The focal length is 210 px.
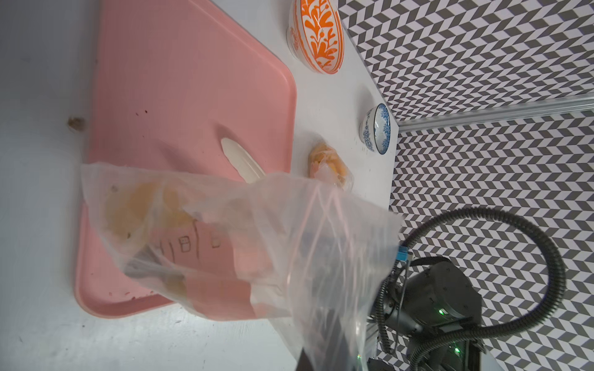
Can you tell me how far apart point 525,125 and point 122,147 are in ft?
3.049

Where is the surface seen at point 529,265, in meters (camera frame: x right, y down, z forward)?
(0.621, 0.186, 0.586)

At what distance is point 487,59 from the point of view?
50.5cm

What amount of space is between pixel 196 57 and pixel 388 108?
0.690 meters

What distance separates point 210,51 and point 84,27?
11.0cm

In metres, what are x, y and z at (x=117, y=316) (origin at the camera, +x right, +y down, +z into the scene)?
(-0.182, 0.107, 0.196)

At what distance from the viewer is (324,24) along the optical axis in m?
0.362

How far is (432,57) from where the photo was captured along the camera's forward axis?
0.531 m

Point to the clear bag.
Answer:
[289, 231]

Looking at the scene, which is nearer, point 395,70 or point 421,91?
point 395,70

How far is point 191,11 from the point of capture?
0.236m

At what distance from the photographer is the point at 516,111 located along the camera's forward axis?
24.58 inches

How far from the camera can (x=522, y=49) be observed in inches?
18.34

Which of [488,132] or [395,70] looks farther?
[488,132]

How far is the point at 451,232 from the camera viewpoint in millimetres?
715

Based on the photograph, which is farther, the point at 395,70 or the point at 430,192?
the point at 430,192

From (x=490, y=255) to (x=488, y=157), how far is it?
291mm

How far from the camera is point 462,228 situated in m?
0.695
